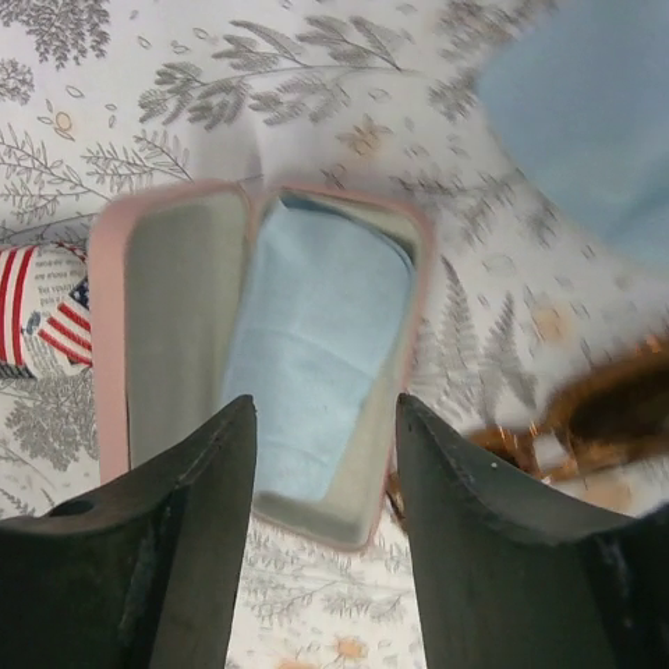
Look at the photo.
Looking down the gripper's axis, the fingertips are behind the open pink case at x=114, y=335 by 2.3 cm.
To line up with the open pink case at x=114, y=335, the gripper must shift left.
